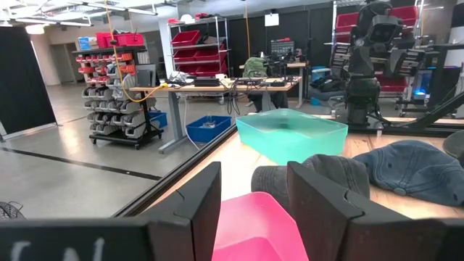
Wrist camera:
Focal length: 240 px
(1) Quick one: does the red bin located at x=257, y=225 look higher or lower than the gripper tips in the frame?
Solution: Lower.
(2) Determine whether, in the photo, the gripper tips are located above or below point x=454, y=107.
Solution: Below.
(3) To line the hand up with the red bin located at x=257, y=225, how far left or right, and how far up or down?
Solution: 23 mm right / 182 mm down.
